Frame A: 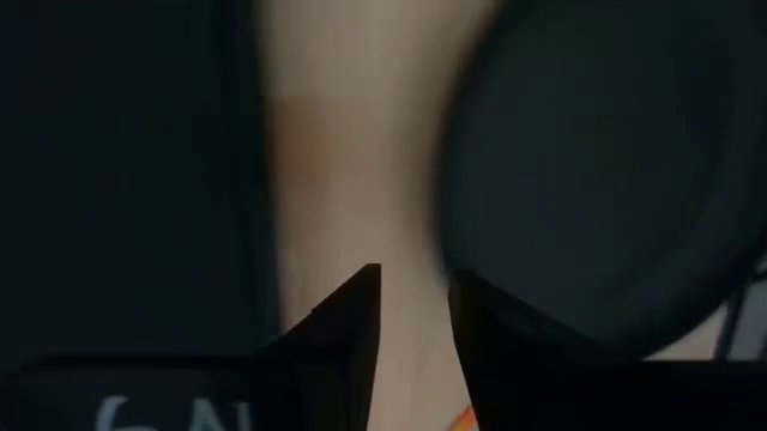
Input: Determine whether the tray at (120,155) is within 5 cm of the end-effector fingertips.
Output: no
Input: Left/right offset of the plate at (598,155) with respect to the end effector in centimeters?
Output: 10.8 cm to the right
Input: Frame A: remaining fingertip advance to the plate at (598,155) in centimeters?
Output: 11.8 cm
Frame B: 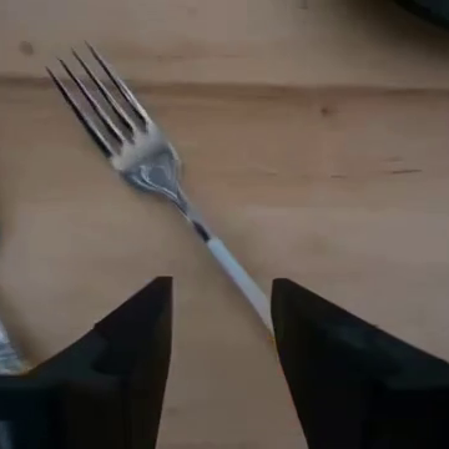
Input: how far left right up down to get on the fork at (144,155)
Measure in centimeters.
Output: 2.7 cm to the left, 3.1 cm up
